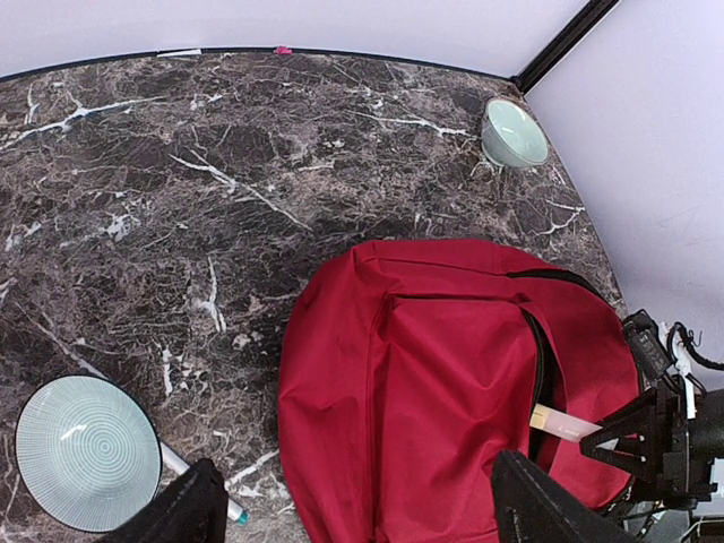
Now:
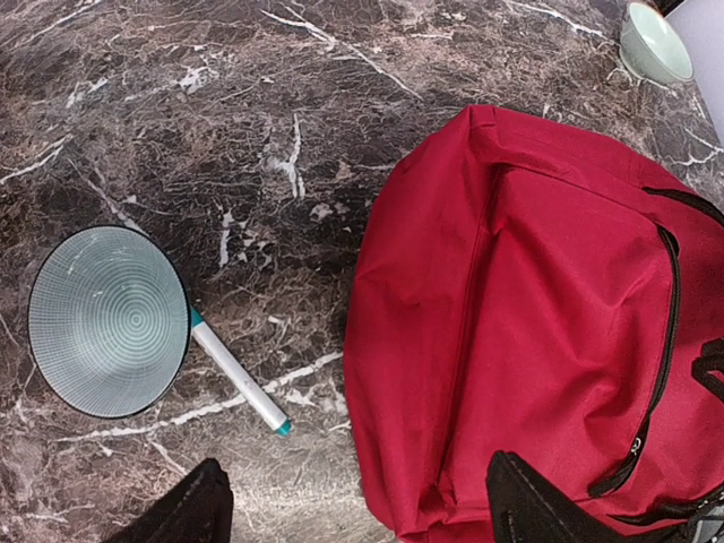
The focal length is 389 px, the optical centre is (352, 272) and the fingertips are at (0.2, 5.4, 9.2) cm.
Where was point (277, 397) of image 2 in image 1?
[231, 493]
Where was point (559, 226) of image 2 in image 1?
[437, 330]
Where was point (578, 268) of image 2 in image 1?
[456, 360]
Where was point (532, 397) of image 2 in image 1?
[436, 462]
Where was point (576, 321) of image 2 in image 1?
[462, 398]
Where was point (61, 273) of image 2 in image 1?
[37, 414]
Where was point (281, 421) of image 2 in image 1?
[238, 512]
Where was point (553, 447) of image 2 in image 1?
[462, 494]
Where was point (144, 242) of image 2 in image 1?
[105, 385]
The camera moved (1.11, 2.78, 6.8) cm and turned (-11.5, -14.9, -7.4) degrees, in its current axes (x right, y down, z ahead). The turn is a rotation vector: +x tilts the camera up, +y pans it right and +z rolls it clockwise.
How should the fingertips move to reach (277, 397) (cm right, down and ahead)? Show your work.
In image 1: (231, 493)
Lens distortion: too large to triangulate
Depth ≈ 25.1 cm
Right of the camera ≈ -5.1 cm
Down from the camera ≈ 8.4 cm
Offset = (right, down, depth) − fingertips = (-5.1, 8.4, 25.1) − (0.2, 5.4, 9.2) = (-5.3, 3.0, 15.9) cm
Between the fingers? no
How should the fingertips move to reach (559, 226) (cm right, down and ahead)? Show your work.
In image 1: (437, 330)
Lens distortion: too large to triangulate
Depth ≈ 21.6 cm
Right of the camera ≈ 12.8 cm
Down from the camera ≈ -2.8 cm
Offset = (right, down, depth) − fingertips = (12.8, -2.8, 21.6) − (0.2, 5.4, 9.2) = (12.6, -8.2, 12.4) cm
Between the fingers? no
